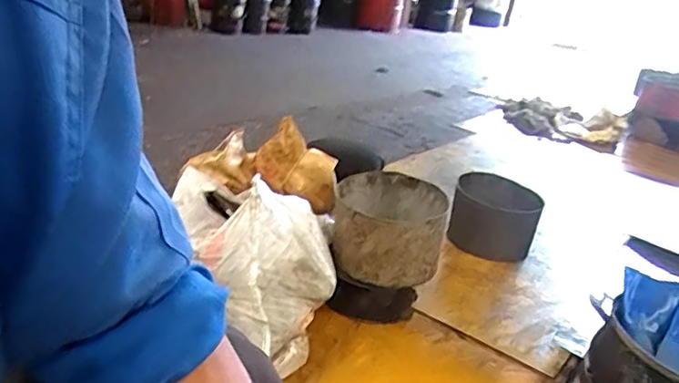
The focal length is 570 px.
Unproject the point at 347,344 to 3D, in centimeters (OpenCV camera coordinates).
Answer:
(1.8, 34.7, 128.8)

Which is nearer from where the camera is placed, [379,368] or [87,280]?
[87,280]

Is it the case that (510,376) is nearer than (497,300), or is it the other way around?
(510,376)

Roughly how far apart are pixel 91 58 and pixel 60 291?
0.14 m

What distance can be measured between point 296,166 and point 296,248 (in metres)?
0.26

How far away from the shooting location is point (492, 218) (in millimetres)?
1691

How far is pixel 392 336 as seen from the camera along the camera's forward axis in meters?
1.32

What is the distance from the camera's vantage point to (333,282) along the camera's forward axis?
4.392ft

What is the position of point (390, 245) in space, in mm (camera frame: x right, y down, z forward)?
(118, 126, 1318)

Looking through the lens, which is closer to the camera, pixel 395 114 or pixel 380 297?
pixel 380 297

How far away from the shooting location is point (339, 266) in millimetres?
1365

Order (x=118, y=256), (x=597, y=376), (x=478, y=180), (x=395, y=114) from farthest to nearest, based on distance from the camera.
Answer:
(x=395, y=114) > (x=478, y=180) > (x=597, y=376) > (x=118, y=256)

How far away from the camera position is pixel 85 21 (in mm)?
266

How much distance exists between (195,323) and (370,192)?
45.83 inches

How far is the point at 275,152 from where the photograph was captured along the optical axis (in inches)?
55.40

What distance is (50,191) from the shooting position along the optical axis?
26.3cm

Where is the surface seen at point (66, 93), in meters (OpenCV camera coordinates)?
(-0.124, -0.045, 0.258)

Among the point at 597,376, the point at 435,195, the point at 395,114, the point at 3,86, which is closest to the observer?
the point at 3,86

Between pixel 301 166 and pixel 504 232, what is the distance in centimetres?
65.7

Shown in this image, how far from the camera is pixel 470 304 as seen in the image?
1.52 meters

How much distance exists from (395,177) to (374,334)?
0.41 m

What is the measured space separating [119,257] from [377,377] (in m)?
0.97

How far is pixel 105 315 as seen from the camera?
1.065 feet
